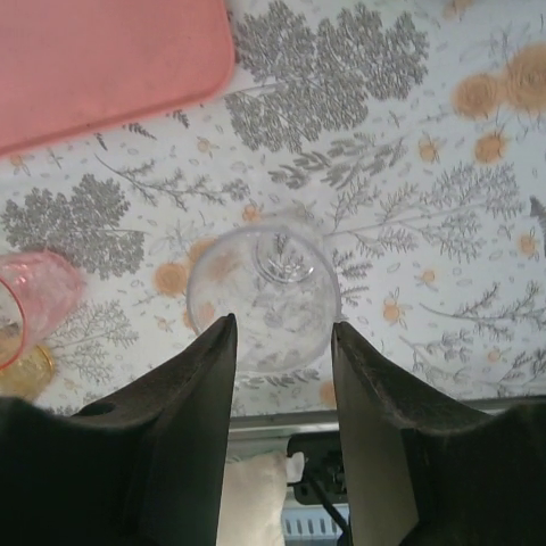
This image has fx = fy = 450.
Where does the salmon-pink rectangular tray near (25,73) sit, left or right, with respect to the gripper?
left

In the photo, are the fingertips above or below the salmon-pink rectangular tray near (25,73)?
below

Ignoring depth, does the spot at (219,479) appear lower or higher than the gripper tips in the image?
lower

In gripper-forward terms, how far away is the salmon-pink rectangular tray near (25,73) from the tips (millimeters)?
266 mm

